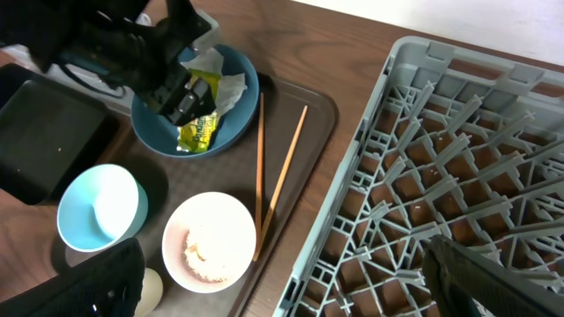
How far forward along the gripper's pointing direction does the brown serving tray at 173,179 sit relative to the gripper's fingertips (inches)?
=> 12
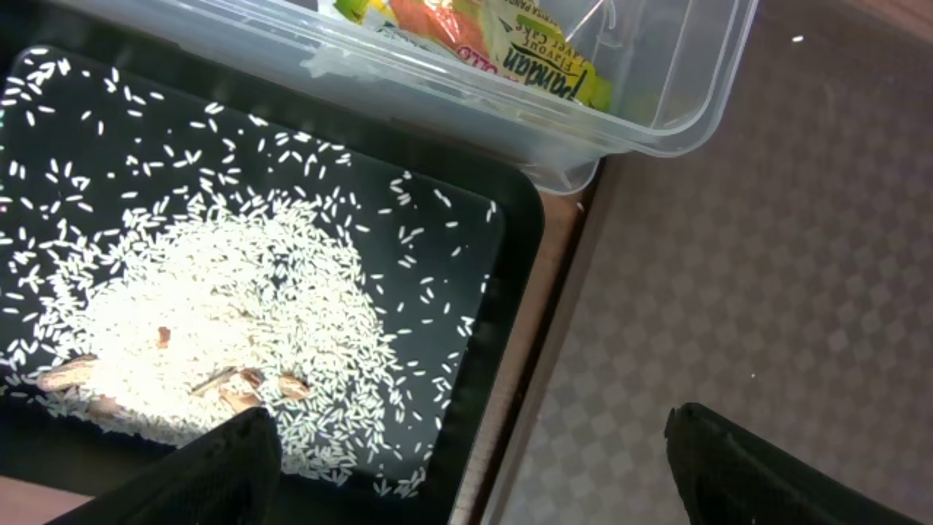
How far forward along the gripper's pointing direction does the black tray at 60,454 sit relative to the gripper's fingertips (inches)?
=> 3
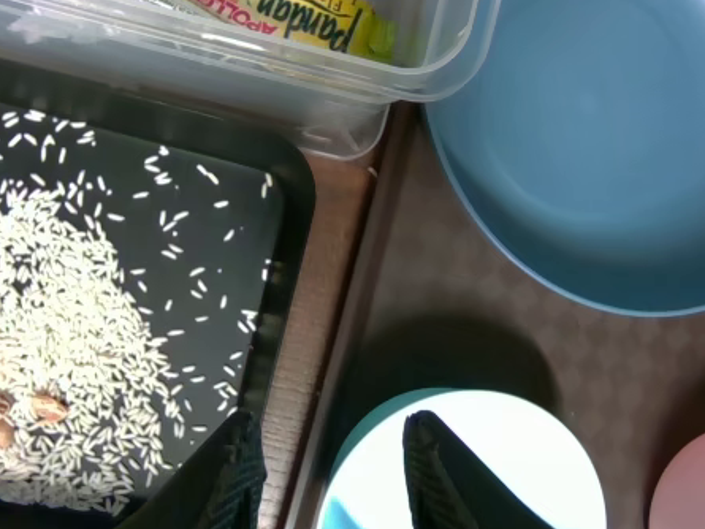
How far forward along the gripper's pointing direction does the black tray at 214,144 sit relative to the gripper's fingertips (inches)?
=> 6
